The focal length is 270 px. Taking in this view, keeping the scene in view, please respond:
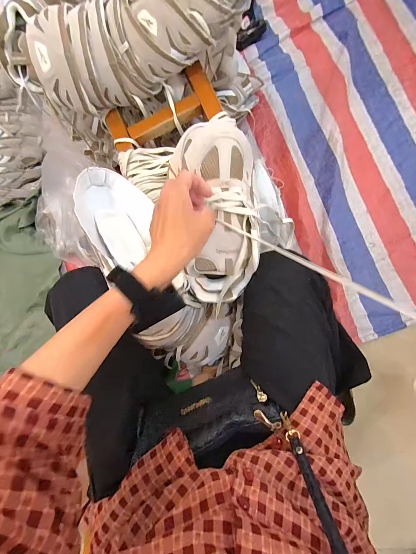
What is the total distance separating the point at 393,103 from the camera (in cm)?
75.9

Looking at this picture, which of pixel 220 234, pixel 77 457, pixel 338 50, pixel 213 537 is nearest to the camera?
pixel 213 537

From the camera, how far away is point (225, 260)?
371 mm

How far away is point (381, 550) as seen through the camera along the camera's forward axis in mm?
646

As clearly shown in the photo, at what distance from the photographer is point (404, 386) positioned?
0.688 meters

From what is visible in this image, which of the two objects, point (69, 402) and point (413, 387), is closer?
point (69, 402)

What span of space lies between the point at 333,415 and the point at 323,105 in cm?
83.1

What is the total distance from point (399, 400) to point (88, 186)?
85.8cm

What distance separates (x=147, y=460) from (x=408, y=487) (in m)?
0.719

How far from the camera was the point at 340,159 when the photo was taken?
768 millimetres

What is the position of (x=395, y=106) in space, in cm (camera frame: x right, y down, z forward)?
(52.2, -47.3, 75.3)

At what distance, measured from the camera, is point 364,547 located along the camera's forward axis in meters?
0.297

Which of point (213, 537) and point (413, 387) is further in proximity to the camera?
point (413, 387)

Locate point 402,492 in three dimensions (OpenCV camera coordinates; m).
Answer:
(0.472, 0.524, 0.657)

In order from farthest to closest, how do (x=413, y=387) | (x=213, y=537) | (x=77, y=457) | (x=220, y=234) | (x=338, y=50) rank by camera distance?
1. (x=338, y=50)
2. (x=413, y=387)
3. (x=220, y=234)
4. (x=77, y=457)
5. (x=213, y=537)

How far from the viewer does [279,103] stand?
0.817 m

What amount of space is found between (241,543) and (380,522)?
2.339 ft

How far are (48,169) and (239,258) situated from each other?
739mm

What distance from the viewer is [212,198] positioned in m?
0.368

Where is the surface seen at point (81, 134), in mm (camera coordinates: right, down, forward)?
(-302, -341, 645)

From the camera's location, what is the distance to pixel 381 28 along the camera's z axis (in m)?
0.797

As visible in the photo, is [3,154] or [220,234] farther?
[3,154]

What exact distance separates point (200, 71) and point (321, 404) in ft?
2.020
